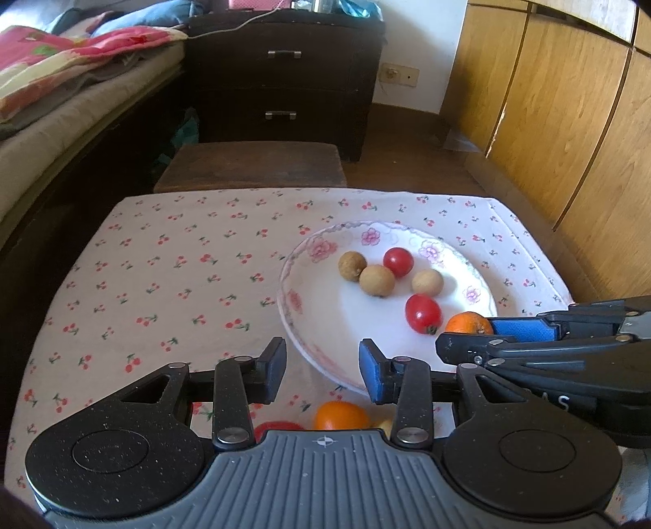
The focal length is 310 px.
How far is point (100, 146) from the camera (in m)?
0.33
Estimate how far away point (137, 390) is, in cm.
7.4
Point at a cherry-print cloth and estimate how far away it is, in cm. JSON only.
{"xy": [175, 278], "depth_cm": 26.0}
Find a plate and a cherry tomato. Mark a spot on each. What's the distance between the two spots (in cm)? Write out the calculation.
Plate: at (326, 313), depth ~ 24.6 cm
Cherry tomato: at (423, 315), depth ~ 22.5 cm
Difference in the image plane ~ 7.5 cm
Depth difference = 24.6 - 22.5 = 2.1 cm
Total distance = sqrt(difference in the image plane**2 + depth difference**2) = sqrt(7.5**2 + 2.1**2) = 7.8 cm
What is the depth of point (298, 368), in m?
0.22
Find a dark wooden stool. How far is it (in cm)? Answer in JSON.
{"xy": [229, 164], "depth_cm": 41.7}
